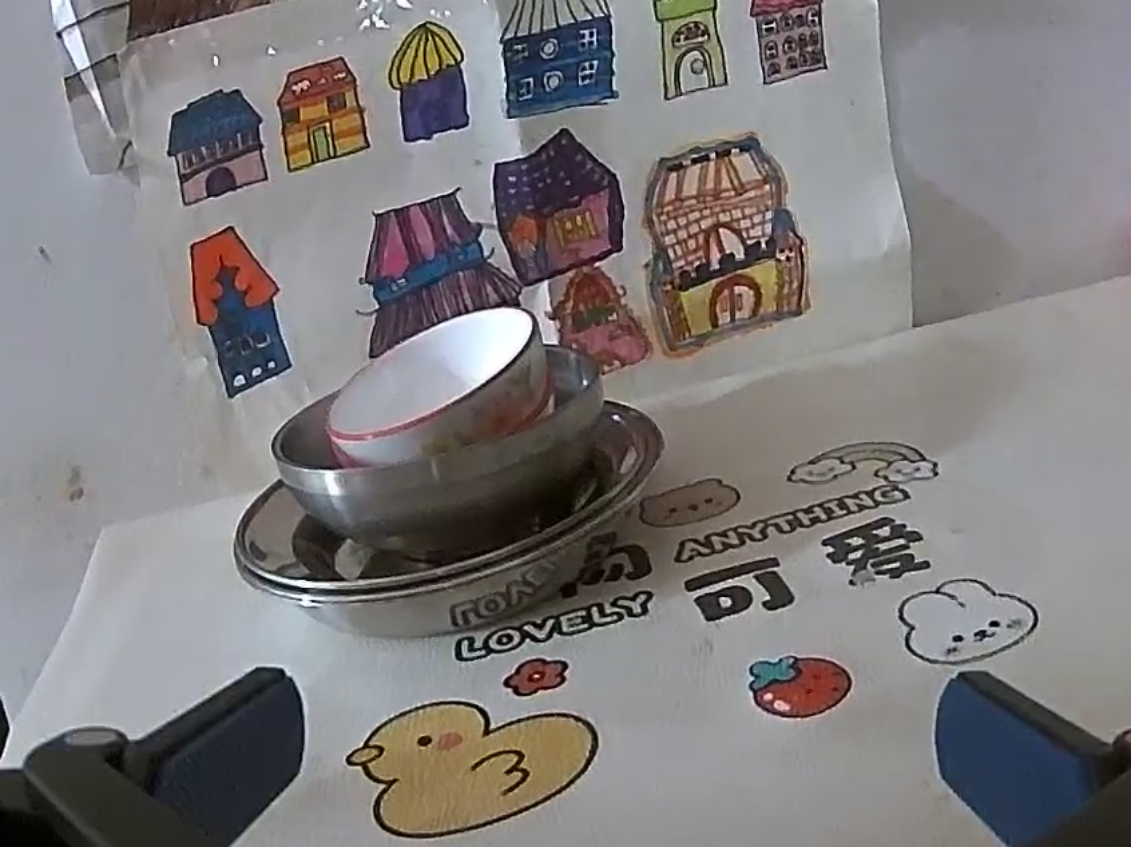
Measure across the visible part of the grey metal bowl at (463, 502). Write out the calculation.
Actual span ≈ 11.0 cm
Edge pixels: (296, 499), (594, 431)
Span in pixels = √((594 − 296)² + (499 − 431)²) = 306 px
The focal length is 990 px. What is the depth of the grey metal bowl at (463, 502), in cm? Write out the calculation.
Depth = focal length × actual span / span in pixels = 990 × 11.0 / 306 = 35.6 cm
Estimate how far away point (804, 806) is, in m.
0.228
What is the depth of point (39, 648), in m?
0.509
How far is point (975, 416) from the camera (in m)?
0.412
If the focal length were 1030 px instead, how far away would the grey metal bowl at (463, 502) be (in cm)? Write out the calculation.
Depth = focal length × actual span / span in pixels = 1030 × 11.0 / 306 = 37.0 cm
